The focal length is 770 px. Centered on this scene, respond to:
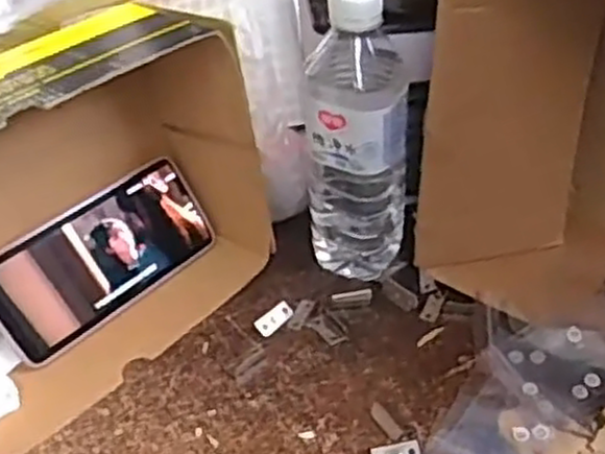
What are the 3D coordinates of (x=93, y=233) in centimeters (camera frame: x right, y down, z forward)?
(-14.2, 0.7, 56.1)

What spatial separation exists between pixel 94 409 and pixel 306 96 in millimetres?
249

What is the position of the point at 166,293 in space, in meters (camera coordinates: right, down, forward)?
(-0.095, 0.050, 0.574)

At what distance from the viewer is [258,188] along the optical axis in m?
0.566

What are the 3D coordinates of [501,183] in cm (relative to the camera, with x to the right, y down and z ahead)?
(14.6, -3.1, 54.8)

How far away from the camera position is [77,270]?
1.809ft

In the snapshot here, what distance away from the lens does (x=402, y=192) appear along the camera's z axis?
1.880ft

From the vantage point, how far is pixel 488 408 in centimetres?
48.4

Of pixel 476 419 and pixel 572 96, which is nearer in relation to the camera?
pixel 476 419

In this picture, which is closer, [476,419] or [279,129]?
[476,419]

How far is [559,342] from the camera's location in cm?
51.7

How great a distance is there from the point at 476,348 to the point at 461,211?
0.327ft

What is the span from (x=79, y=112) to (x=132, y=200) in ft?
0.233

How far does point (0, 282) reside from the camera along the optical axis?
0.521 meters

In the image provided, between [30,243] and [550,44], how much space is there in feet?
1.203

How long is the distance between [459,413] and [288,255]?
7.54 inches

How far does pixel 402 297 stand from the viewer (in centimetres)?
57.0

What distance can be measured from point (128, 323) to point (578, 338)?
0.314m

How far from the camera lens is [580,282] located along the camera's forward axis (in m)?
0.564

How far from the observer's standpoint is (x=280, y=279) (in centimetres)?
59.3
